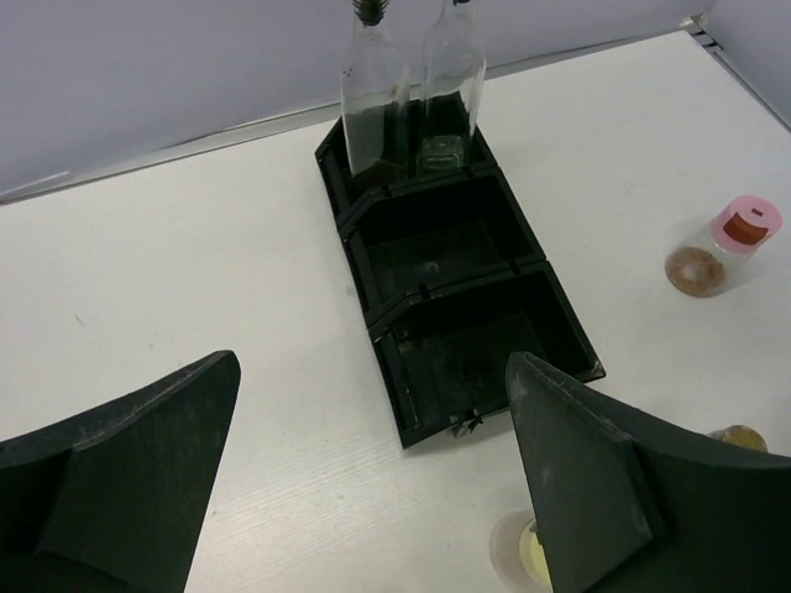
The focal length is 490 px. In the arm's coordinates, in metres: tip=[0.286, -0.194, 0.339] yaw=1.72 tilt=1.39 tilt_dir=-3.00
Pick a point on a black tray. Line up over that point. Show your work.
Black tray: pixel (433, 253)
Going straight down, the gripper lands at: (378, 499)
Error right in the image ≈ 0.058 m
Error up in the image ≈ 0.256 m
Image right, in the arm's axes = (cos(yaw), sin(yaw)) = (cos(1.72), sin(1.72)) = (-0.149, 0.989)
Image up, in the arm's axes = (-sin(yaw), cos(yaw)) = (-0.989, -0.149)
Move = error right * image right + error up * image up = 0.058 * (-0.149, 0.989) + 0.256 * (-0.989, -0.149) = (-0.262, 0.019) m
Target = tip + move = (0.286, -0.194) + (-0.262, 0.019) = (0.024, -0.175) m
Length of the move = sqrt((-0.262)^2 + 0.019^2) = 0.263 m
Lined up to begin with (within 0.02 m)? 0.263 >= 0.02, so no
